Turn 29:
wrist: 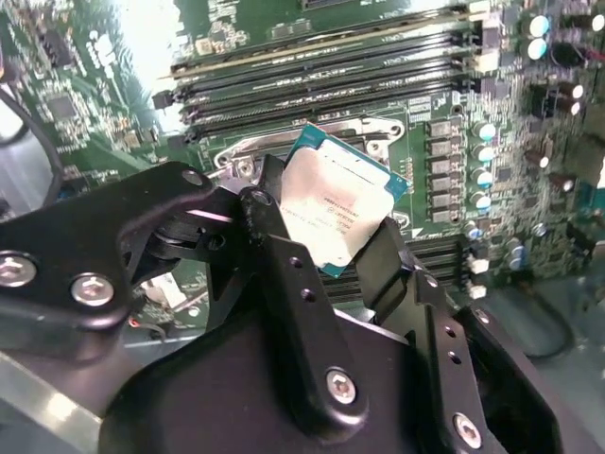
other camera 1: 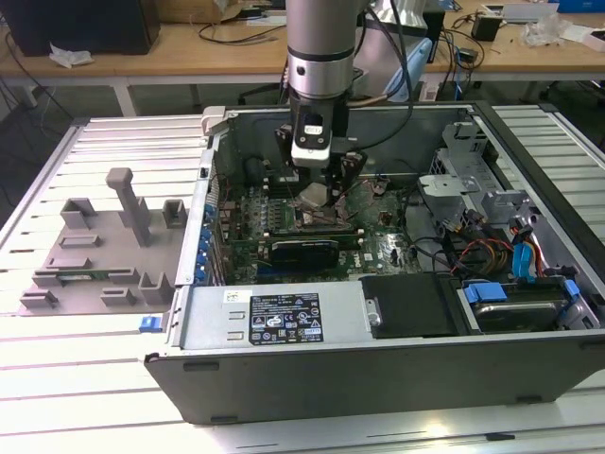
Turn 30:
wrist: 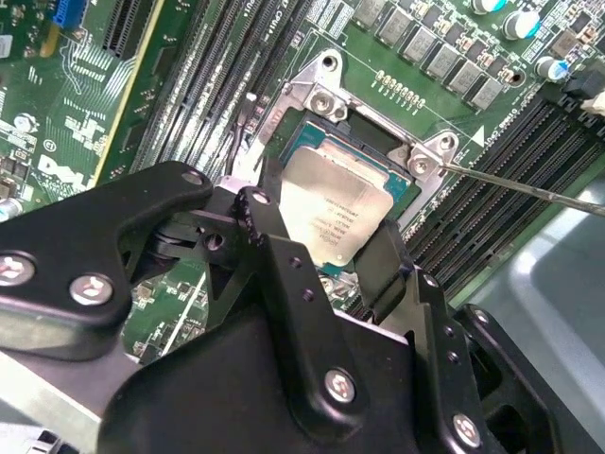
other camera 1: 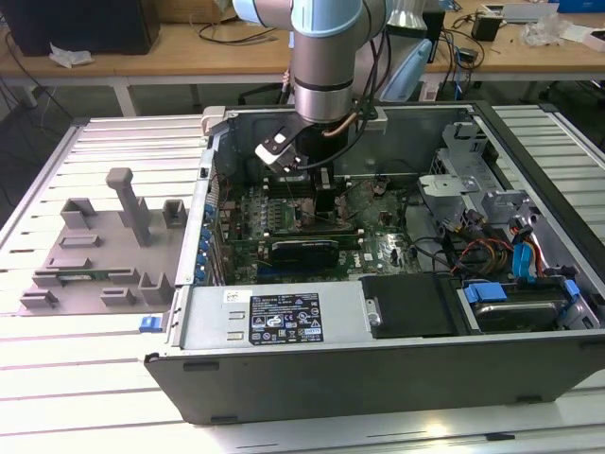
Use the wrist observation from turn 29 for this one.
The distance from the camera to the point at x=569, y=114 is 0.193 metres.
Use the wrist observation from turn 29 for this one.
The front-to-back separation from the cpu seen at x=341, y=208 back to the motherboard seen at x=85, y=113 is 0.049 metres.
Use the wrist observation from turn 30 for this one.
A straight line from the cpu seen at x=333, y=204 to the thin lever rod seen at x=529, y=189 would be 0.066 metres long.
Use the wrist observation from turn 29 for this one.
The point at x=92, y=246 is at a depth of 0.070 metres.
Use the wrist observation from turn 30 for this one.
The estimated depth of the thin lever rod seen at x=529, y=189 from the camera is 0.111 metres.
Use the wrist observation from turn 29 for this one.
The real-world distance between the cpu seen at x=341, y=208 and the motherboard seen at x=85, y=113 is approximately 0.148 metres.
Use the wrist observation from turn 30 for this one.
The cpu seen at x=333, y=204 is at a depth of 0.146 metres.
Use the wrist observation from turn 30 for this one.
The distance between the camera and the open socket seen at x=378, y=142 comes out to 0.150 metres.
